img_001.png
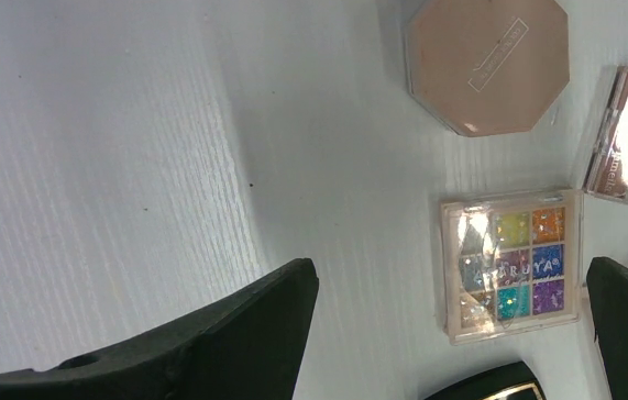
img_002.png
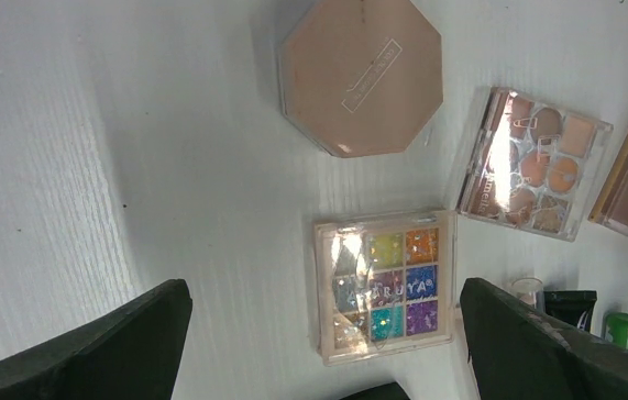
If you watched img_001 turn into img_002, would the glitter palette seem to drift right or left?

left

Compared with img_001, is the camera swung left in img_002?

no

